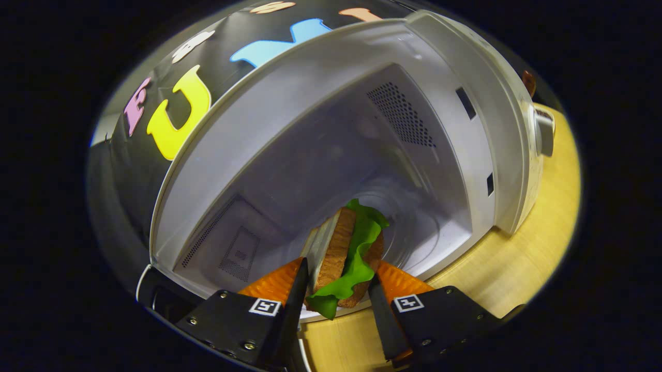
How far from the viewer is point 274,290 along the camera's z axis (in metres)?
0.074

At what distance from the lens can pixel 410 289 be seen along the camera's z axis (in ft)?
0.222

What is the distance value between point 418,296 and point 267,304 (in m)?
0.071

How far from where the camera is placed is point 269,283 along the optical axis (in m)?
0.080

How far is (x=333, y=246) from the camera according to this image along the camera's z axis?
0.325 ft

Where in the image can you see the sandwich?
(345,258)

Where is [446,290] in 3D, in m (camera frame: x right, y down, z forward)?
(0.057, 0.057, 0.053)

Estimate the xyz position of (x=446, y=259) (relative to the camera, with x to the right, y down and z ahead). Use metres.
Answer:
(0.119, 0.083, 0.128)

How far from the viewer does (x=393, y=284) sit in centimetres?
7.5

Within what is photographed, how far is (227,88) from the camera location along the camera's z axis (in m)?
0.306

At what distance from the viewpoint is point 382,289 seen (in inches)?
2.90

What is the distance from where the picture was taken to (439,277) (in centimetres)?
14.1

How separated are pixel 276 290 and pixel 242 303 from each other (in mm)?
25
